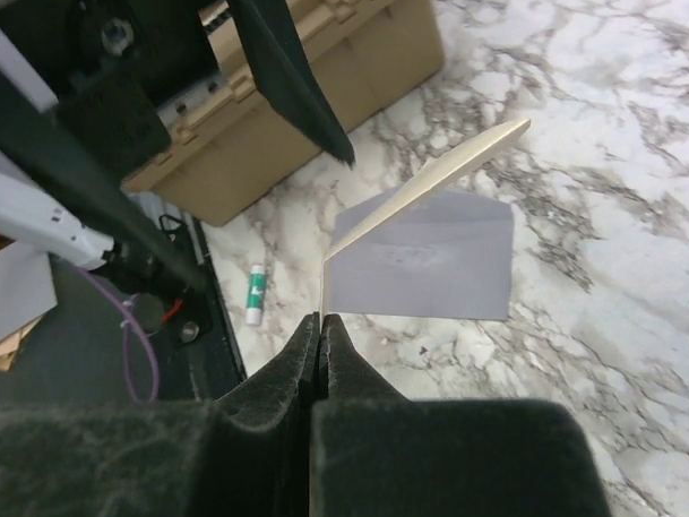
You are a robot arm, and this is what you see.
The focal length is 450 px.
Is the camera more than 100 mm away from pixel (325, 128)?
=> Yes
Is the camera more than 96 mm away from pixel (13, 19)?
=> Yes
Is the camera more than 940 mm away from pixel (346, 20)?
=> No
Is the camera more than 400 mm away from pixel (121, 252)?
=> Yes
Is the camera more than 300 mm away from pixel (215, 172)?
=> Yes
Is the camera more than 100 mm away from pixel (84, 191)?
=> Yes
